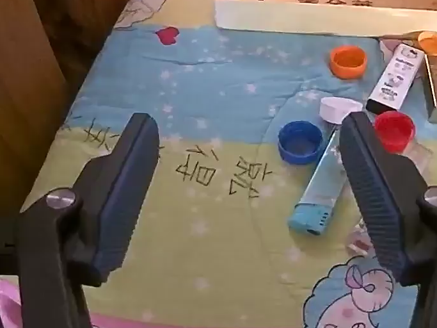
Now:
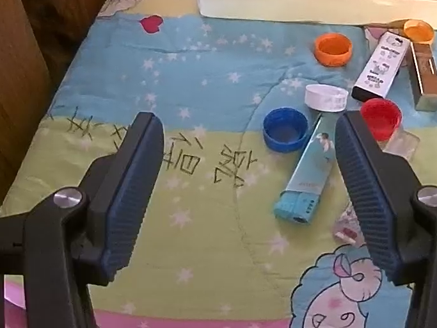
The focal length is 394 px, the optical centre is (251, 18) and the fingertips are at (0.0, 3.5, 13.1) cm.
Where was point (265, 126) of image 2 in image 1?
[281, 138]
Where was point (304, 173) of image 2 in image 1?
[319, 186]
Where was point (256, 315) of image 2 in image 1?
[271, 324]
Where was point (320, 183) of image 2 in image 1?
[334, 196]
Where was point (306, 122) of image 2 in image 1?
[321, 134]
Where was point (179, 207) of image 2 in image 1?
[196, 217]
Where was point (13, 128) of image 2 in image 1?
[32, 136]
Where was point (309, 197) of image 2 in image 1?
[323, 209]
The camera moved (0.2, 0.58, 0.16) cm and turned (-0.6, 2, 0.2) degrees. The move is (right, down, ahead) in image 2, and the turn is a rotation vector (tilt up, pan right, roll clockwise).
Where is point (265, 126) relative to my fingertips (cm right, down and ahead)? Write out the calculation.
Match in image 1: (281, 138)
Lens distortion: small
Without the rotation = (281, 138) rotated by (0.6, -2, -0.2) degrees = (268, 133)
Shift in y = 133 - 126 = 7 px, too small to triangulate
Estimated depth ≈ 25.4 cm
Right of the camera = (x - centre x) · depth / focal length = (265 - 251) · 25.4 / 394 = 0.9 cm
Down from the camera = (y - centre y) · depth / focal length = (126 - 18) · 25.4 / 394 = 7.0 cm
From the fingertips = (right, down, depth) - fingertips = (0.9, 7.0, 25.4) - (0.0, 3.5, 13.1) = (0.9, 3.5, 12.3) cm
Between the fingers? no
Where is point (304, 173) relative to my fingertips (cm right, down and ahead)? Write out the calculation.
Match in image 1: (319, 186)
Lens distortion: too large to triangulate
Estimated depth ≈ 22.2 cm
Right of the camera ≈ 3.2 cm
Down from the camera ≈ 9.3 cm
From the fingertips = (right, down, depth) - fingertips = (3.2, 9.3, 22.2) - (0.0, 3.5, 13.1) = (3.2, 5.8, 9.1) cm
Between the fingers? no
